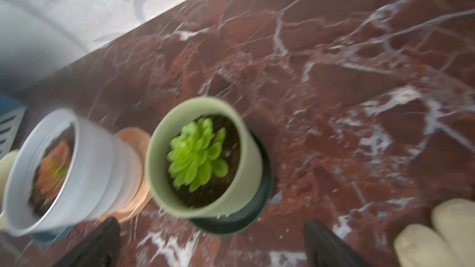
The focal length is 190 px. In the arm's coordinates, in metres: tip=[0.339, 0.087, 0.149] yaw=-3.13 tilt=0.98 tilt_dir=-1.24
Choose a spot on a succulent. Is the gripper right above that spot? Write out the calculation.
Succulent: at (197, 157)
Where the gripper would land: (265, 219)
Offset right in the image ~ -0.041 m
Offset up in the image ~ 0.049 m
Image right, in the arm's axes = (cos(yaw), sin(yaw)) = (cos(-3.13), sin(-3.13)) = (-1.000, -0.012)
Image up, in the arm's axes = (-sin(yaw), cos(yaw)) = (0.012, -1.000)
Move = offset right * image right + offset up * image up = -0.041 * (-1.000, -0.012) + 0.049 * (0.012, -1.000) = (0.042, -0.049) m
Goal = tip + move = (0.339, 0.087) + (0.042, -0.049) = (0.381, 0.038) m
Distance to move = sqrt(0.042**2 + (-0.049)**2) = 0.065 m
Lined up (within 0.02 m)? 0.065 >= 0.02, so no
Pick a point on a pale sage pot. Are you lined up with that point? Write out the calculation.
Pale sage pot: at (248, 160)
Where the gripper would land: (265, 219)
Offset right in the image ~ 0.006 m (as if seen from straight overhead; perspective puts the point's pixel left of the landing spot)
Offset up in the image ~ 0.042 m
Image right, in the arm's axes = (cos(yaw), sin(yaw)) = (cos(-3.13), sin(-3.13)) = (-1.000, -0.012)
Image up, in the arm's axes = (-sin(yaw), cos(yaw)) = (0.012, -1.000)
Move = offset right * image right + offset up * image up = 0.006 * (-1.000, -0.012) + 0.042 * (0.012, -1.000) = (-0.005, -0.042) m
Goal = tip + move = (0.339, 0.087) + (-0.005, -0.042) = (0.334, 0.045) m
Distance to move = sqrt((-0.005)**2 + (-0.042)**2) = 0.042 m
Lined up (within 0.02 m)? 0.042 >= 0.02, so no
